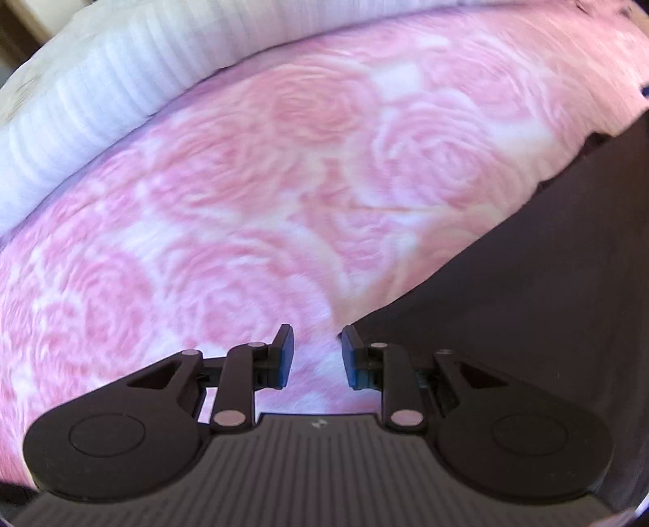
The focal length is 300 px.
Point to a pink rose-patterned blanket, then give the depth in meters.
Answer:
(252, 194), 0.209 meters

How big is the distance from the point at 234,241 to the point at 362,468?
7.06 inches

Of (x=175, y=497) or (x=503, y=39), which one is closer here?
(x=175, y=497)

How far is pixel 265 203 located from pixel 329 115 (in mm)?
87

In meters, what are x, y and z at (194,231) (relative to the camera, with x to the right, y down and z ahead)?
(-0.094, -0.025, 0.209)

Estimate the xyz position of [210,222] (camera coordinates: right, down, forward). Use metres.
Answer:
(-0.081, -0.031, 0.209)

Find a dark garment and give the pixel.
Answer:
[527,292]

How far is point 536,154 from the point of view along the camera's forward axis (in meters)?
0.191

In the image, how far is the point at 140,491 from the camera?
0.034 m

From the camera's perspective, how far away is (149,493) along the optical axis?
35 millimetres

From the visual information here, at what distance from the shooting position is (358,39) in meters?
0.233

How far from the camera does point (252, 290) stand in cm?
19.5

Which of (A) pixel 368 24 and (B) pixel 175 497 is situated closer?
(B) pixel 175 497

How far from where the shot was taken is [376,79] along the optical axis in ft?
0.723

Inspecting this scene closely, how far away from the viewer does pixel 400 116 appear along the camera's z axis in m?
0.209

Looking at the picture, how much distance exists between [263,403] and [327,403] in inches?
1.62

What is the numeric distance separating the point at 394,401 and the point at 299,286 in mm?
129

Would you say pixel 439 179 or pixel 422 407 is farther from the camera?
pixel 439 179

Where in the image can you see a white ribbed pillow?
(101, 101)

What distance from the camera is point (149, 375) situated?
7.6cm
